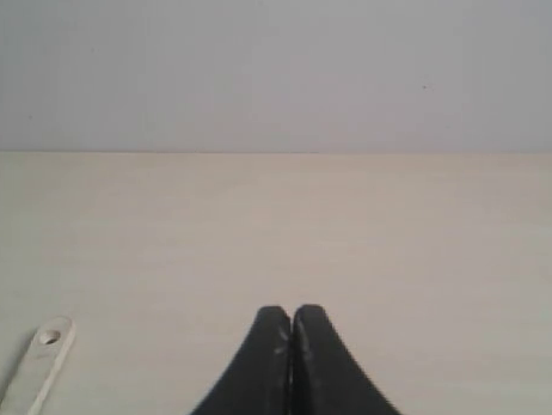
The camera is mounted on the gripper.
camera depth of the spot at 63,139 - 721 millimeters
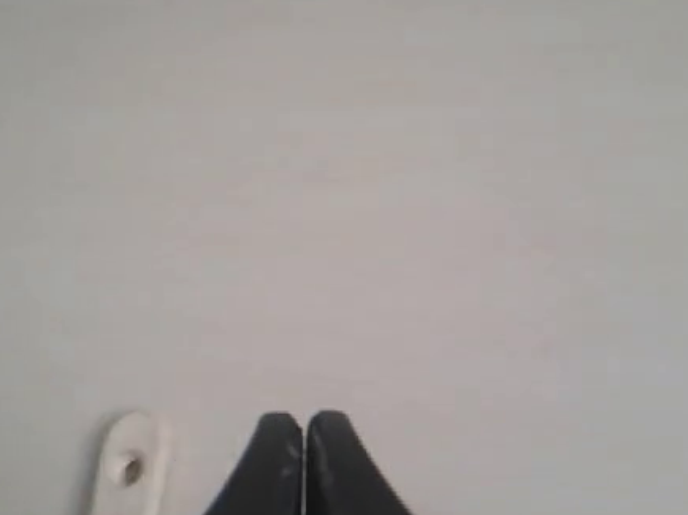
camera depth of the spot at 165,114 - 406 millimeters
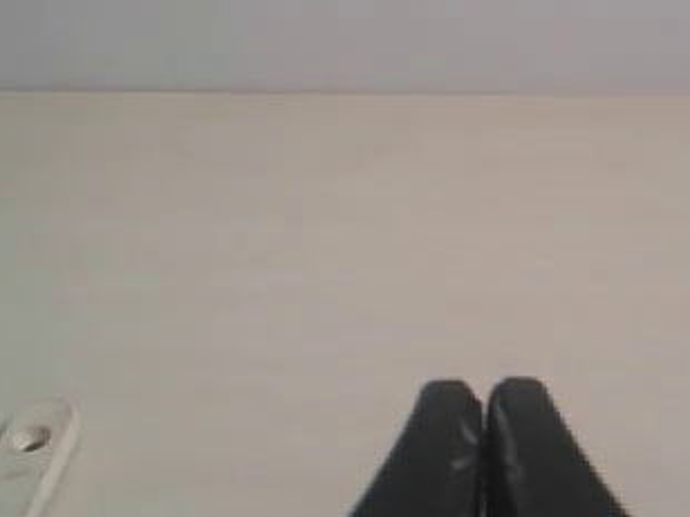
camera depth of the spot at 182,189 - 612 millimeters
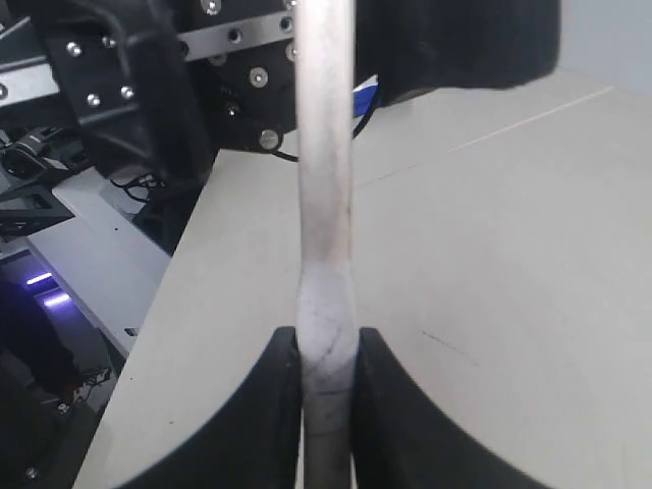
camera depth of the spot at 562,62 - 843 millimeters
